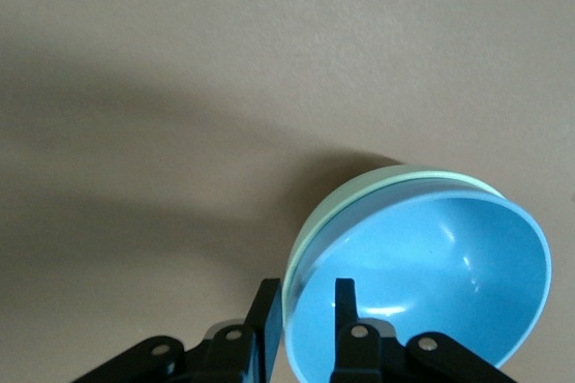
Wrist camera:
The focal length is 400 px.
Am I, at my fingertips, closer than 1 centimetre to the green bowl @ (310,248)?
Answer: no
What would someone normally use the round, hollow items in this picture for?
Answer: They are normally used for holding or serving food.
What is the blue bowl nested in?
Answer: a pale green bowl
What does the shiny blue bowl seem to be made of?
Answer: smooth plastic, by the look of it
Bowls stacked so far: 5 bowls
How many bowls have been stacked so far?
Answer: 5 bowls
